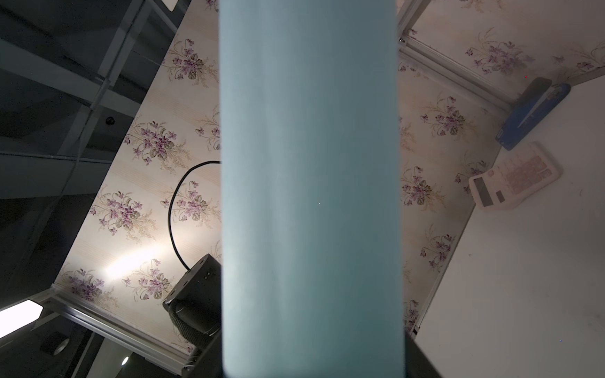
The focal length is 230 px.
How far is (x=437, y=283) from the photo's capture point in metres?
0.67

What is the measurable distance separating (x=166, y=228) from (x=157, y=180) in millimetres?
131

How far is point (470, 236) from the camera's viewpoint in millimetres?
569

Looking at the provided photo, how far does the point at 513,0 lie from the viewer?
436 mm

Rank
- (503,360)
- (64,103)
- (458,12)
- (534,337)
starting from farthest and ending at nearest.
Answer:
(64,103)
(458,12)
(503,360)
(534,337)

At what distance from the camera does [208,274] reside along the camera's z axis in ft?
0.82

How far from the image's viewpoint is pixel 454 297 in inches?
21.18

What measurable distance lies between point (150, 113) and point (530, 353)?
95.4 cm

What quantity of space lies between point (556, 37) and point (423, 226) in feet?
1.58

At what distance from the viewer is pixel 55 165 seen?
2.08 metres

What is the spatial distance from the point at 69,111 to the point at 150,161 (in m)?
2.19

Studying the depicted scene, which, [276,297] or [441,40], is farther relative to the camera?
[441,40]

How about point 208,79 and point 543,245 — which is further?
point 208,79

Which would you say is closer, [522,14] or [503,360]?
[503,360]

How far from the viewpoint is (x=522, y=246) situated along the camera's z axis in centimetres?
43.6

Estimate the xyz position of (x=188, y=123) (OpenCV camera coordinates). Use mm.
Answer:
(-328, -177, 682)

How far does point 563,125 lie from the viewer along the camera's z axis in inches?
18.07

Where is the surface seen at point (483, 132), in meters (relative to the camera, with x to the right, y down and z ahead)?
(0.540, -0.157, 0.679)

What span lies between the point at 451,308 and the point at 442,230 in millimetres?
223

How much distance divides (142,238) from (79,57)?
7.642ft

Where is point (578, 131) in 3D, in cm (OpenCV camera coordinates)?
(52.2, -10.1, 42.6)

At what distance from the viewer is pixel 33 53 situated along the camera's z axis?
1.59 m

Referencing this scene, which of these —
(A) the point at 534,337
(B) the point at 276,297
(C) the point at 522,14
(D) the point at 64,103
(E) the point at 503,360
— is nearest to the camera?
(B) the point at 276,297
